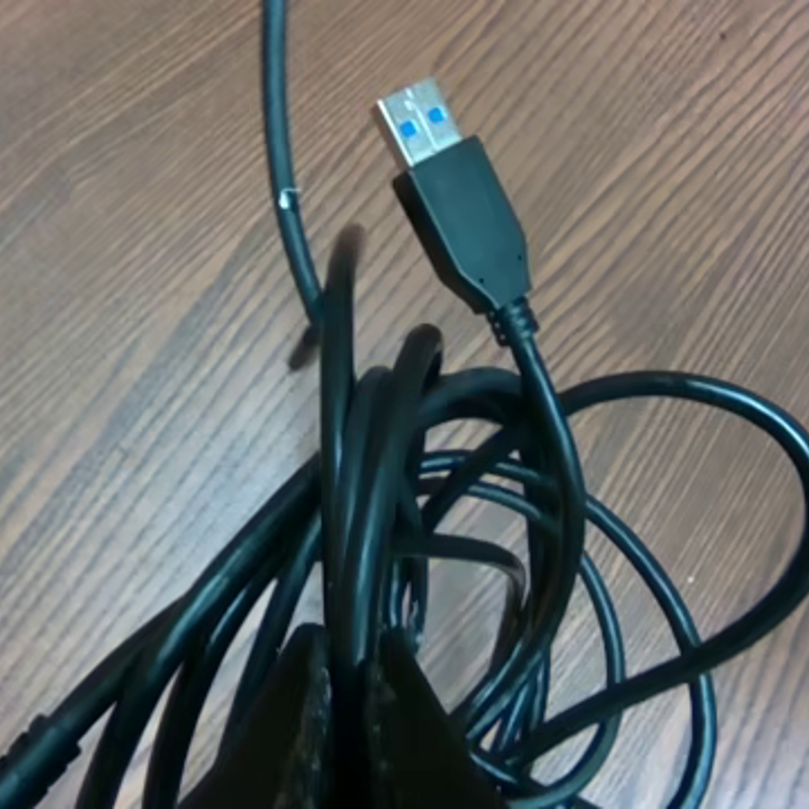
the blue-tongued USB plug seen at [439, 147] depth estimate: 5 in
